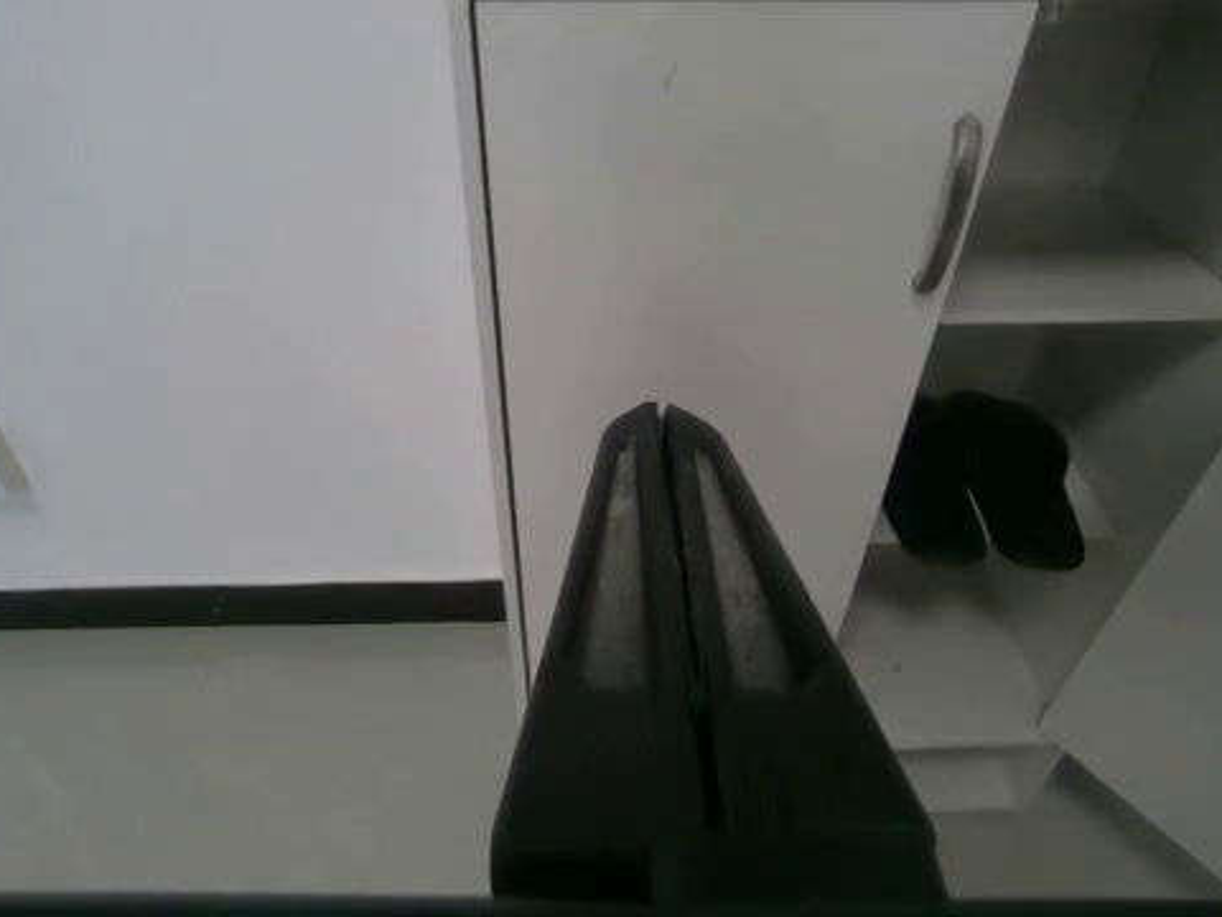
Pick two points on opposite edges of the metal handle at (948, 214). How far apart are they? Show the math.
Real size ≈ 10.2 cm
Edges: (927, 294), (975, 117)
Size in the image = sqrt((975 - 927)^2 + (294 - 117)^2) = 183 px
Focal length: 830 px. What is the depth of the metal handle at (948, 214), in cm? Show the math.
Distance from the camera = focal length * real size / size in the image = 830 * 10.2 / 183 = 46.3 cm
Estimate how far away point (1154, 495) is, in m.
0.71
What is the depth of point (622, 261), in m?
0.48
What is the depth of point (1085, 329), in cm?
81.5
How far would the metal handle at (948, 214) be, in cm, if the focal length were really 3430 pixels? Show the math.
Distance from the camera = focal length * real size / size in the image = 3430 * 10.2 / 183 = 191.2 cm
